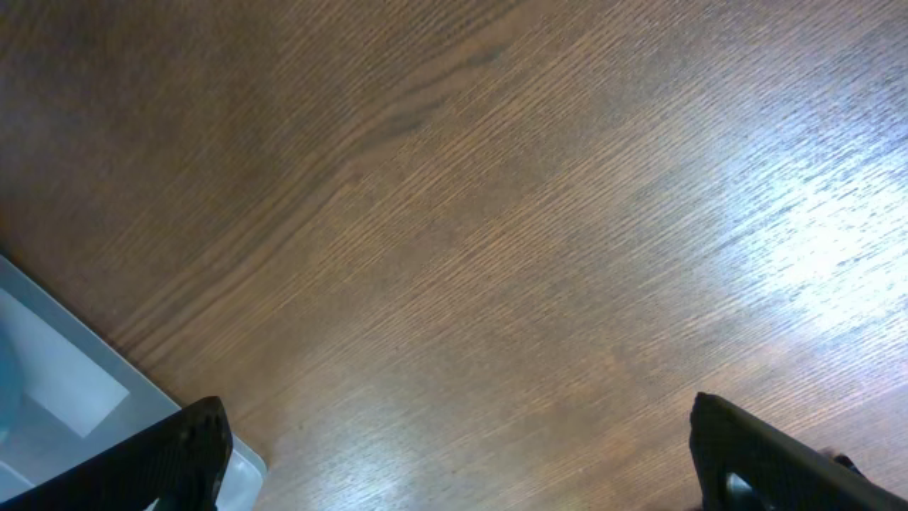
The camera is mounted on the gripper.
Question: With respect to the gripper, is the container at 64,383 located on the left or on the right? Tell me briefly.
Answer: For the container at 64,383, it's left.

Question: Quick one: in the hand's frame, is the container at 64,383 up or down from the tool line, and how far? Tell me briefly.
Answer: It's 15.0 centimeters down in the gripper's frame.

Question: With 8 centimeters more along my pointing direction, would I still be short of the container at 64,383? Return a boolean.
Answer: true

